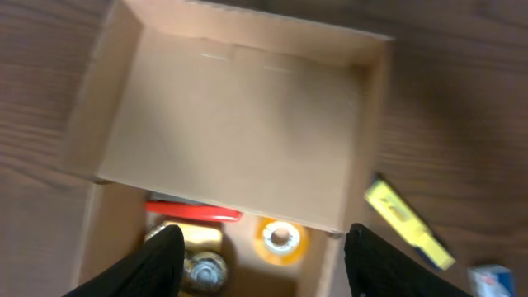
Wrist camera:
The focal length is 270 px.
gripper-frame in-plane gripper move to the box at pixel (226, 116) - left: 3 centimeters, then up: 1 centimeter
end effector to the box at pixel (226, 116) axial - 13 centimeters
